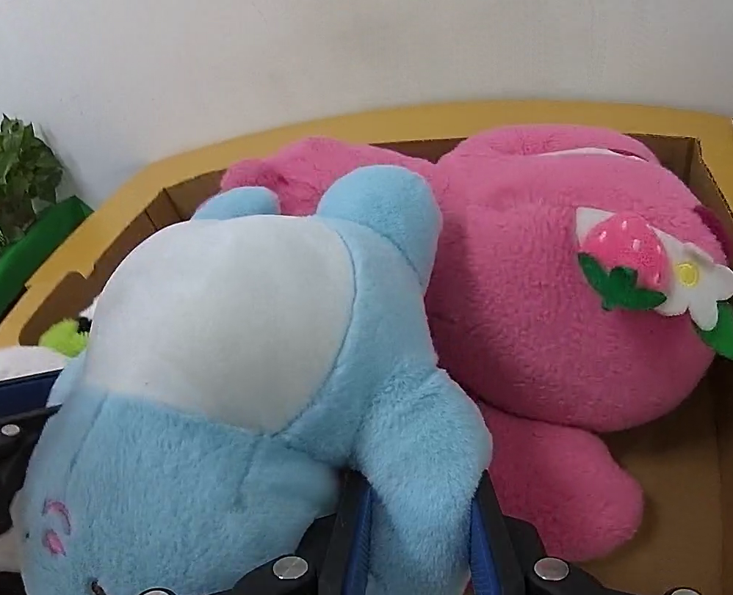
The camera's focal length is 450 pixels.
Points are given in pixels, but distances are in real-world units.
Input: How far is pixel (x=341, y=450) to pixel (x=498, y=96)?
Output: About 619 millimeters
Input: Distance of pixel (x=341, y=450) from camera < 45 millimeters? (yes/no)
Output: No
Input: What's the depth of pixel (x=451, y=572) in this frame?
Output: About 86 millimeters
Input: Camera-to-pixel (x=498, y=96) range?
Output: About 587 millimeters
Input: How far does pixel (x=410, y=258) lie from the point of view of this shot?
Output: About 134 millimeters
Input: Pixel (x=571, y=22) and pixel (x=121, y=32): which of them is farther from the lens?
Output: Pixel (x=121, y=32)
Input: Estimate how far from the lens pixel (x=606, y=182) is.
Output: About 142 millimeters
